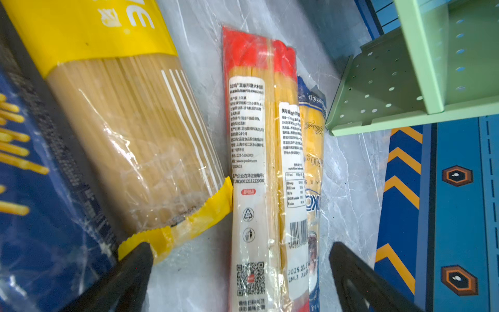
| planar TCP move to the red-ended pack at 253,151 | Right by 1.1cm / up by 1.7cm |
| the red-ended pack at 253,151 distance along gripper axis | 7.6cm |
